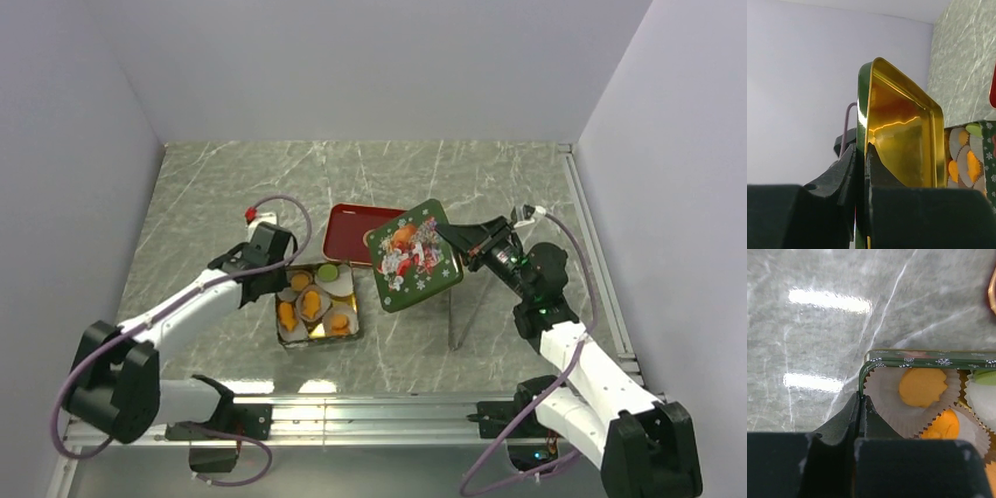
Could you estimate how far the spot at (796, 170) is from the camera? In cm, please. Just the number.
83.7
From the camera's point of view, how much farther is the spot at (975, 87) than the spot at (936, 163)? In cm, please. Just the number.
23.7
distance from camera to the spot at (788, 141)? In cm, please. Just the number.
83.5
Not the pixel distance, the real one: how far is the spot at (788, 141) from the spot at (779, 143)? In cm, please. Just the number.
3.6
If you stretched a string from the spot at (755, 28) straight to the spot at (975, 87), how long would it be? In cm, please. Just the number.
85.6
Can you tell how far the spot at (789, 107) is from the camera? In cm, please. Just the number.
83.4
